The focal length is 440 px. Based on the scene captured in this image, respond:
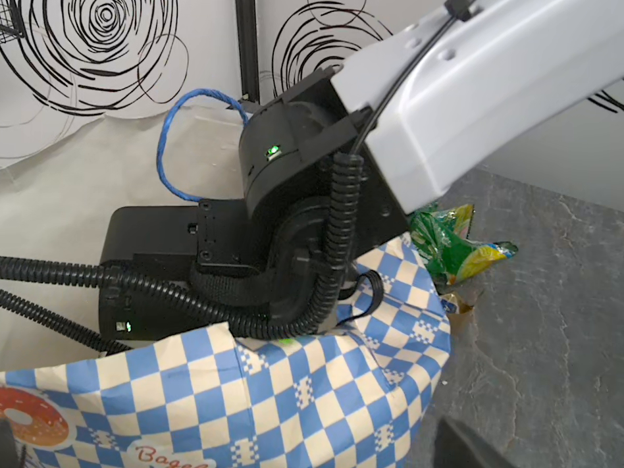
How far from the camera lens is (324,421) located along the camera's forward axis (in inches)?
7.76

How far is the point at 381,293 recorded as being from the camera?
0.229 m

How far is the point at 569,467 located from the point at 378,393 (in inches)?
12.13

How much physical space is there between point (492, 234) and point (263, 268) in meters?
0.490

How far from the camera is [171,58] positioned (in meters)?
0.759

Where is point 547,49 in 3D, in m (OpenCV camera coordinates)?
(0.091, -0.070, 0.191)

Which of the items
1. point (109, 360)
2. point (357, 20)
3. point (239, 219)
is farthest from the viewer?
point (357, 20)

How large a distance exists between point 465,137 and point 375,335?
0.312 ft

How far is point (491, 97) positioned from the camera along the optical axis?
0.195 meters

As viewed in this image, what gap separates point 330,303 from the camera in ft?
0.660

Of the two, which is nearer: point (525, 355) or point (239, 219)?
point (239, 219)

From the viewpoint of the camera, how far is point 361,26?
0.774 metres

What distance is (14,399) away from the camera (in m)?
0.166

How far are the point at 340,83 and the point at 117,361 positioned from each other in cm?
15.4

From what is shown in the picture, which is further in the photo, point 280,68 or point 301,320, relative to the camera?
point 280,68

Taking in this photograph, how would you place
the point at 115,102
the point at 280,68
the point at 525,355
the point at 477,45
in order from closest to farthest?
the point at 477,45 → the point at 525,355 → the point at 115,102 → the point at 280,68

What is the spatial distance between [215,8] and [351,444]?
80.5 centimetres

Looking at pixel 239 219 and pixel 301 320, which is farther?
pixel 239 219

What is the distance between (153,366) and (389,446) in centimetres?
11.5

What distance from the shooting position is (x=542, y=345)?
20.39 inches

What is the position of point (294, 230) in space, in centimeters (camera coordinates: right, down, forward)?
(-0.9, -0.2, 19.7)

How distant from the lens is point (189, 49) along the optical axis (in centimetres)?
78.6

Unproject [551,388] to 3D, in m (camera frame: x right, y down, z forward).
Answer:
(0.218, 0.132, 0.483)
